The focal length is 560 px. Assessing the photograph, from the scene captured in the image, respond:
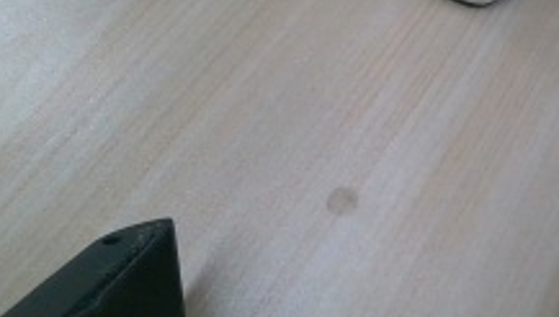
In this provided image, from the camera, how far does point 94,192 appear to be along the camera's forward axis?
0.396ft

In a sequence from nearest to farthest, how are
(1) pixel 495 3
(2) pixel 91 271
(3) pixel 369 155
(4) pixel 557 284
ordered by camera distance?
(2) pixel 91 271 < (4) pixel 557 284 < (3) pixel 369 155 < (1) pixel 495 3

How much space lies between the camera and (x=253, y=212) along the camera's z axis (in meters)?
0.113

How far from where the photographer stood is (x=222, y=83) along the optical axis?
13.3 cm

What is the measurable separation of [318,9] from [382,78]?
0.027m

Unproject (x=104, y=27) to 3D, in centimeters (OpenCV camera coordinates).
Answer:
(-4.2, -3.1, 14.7)

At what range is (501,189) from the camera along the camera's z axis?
109 millimetres

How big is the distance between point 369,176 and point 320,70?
0.031 meters

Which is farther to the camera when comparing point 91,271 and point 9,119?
point 9,119

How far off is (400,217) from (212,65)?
58mm

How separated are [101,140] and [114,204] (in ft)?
0.055

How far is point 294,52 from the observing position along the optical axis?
0.136 meters

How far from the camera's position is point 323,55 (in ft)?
0.442

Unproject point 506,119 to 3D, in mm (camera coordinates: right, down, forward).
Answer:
(50, -9, 118)

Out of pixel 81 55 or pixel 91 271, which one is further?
pixel 81 55

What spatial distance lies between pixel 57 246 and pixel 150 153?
26mm

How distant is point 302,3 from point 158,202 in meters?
0.063

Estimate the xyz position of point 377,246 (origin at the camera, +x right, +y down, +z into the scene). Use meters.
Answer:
(0.019, 0.017, 0.105)

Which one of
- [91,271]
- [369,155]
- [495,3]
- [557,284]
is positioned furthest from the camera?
[495,3]

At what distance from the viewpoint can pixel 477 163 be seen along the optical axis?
113 millimetres

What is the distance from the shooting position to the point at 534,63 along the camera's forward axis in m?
0.127

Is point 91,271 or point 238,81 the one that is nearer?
point 91,271

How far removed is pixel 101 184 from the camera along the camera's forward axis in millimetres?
121
